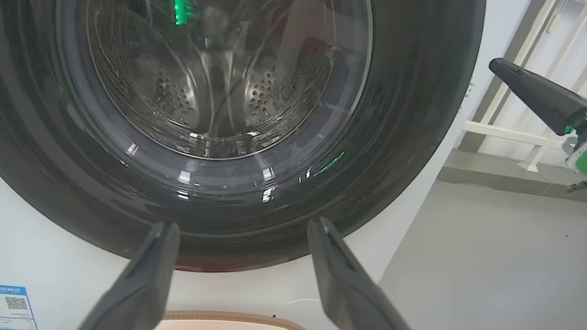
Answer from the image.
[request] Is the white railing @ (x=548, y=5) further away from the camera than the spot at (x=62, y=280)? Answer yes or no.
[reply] yes
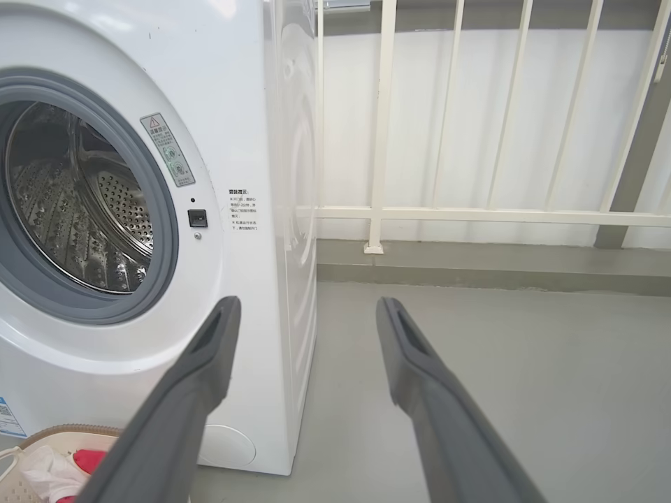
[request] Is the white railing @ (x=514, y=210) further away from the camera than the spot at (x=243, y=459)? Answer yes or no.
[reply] yes
